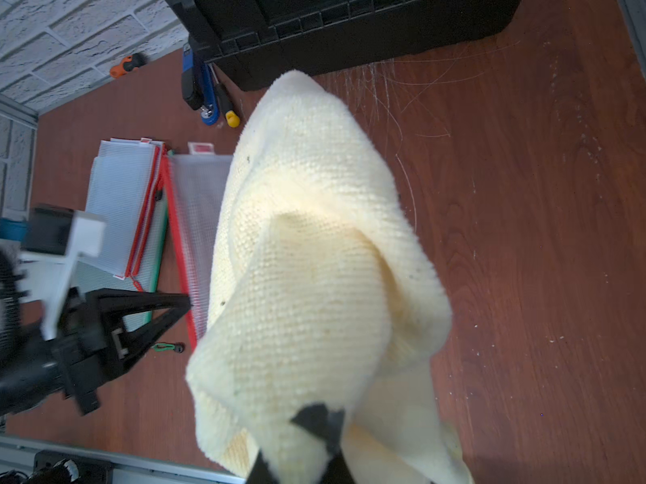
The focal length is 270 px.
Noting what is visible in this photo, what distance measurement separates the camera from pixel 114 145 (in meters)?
0.528

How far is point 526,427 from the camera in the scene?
30.1cm

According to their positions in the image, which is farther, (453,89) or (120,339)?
(453,89)

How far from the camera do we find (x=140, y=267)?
1.528ft

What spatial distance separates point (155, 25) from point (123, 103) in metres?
0.161

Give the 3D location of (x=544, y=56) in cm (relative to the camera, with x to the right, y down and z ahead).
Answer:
(26.7, -21.0, 34.4)

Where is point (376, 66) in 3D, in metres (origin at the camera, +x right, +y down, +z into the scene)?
(0.077, -0.239, 0.399)

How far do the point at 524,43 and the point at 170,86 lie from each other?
576mm

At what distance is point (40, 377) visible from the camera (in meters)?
0.191

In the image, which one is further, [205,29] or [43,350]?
[205,29]

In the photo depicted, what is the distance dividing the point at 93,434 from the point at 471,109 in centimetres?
76.5

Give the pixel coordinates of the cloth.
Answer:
[307, 251]

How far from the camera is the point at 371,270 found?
0.274 ft

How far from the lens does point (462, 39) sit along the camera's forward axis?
1.197 ft

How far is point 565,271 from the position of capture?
30.9cm

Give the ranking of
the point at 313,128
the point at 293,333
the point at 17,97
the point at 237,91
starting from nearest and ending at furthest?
the point at 293,333 → the point at 313,128 → the point at 237,91 → the point at 17,97

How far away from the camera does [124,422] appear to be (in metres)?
0.441

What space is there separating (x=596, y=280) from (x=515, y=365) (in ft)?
0.379
